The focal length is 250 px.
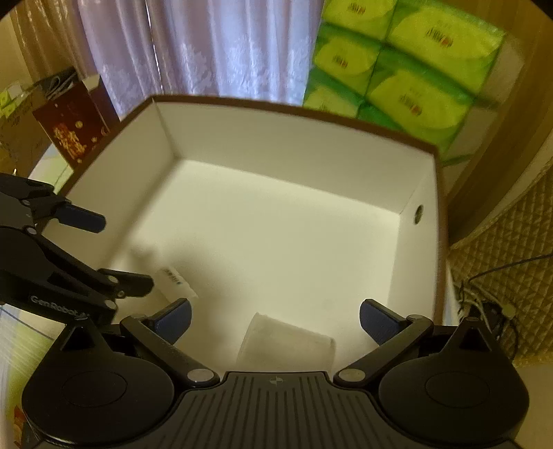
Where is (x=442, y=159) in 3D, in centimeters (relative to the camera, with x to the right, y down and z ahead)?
(17.0, -8.1, 21.4)

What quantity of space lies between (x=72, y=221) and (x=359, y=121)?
0.890 feet

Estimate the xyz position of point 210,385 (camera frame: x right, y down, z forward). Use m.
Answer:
(-0.016, 0.036, 0.055)

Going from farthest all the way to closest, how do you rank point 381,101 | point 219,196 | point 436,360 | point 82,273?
point 219,196 → point 381,101 → point 82,273 → point 436,360

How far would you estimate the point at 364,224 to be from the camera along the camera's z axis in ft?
0.93

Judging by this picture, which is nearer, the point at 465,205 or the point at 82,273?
the point at 82,273

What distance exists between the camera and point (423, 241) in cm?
18.7

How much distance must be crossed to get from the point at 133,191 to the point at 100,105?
15.7cm

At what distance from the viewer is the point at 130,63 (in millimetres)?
892

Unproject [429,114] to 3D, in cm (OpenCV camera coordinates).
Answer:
(15.3, -12.5, 20.3)

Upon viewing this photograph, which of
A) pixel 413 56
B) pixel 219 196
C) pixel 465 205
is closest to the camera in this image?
pixel 413 56

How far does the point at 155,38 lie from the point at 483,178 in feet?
4.38

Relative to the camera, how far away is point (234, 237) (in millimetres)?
282

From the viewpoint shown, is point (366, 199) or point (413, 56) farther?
point (366, 199)

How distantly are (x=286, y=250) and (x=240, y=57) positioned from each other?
1.10 metres

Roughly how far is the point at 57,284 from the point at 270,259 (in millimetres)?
203

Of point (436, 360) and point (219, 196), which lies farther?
point (219, 196)

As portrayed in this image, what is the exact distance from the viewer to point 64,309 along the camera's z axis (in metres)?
0.09

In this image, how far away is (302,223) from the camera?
0.29 meters

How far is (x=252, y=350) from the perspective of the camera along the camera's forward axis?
0.725 feet

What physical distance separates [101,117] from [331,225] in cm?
35.6

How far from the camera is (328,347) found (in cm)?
22.1

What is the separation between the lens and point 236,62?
3.214ft
